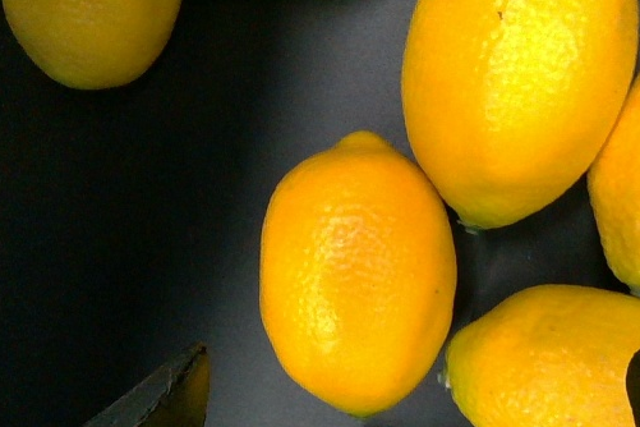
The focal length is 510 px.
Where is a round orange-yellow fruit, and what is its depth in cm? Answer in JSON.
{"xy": [357, 266], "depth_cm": 13.3}
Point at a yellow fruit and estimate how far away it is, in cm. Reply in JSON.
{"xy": [521, 49], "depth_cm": 11.7}
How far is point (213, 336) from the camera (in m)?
0.21
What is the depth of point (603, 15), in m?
0.12
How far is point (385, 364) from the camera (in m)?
0.14
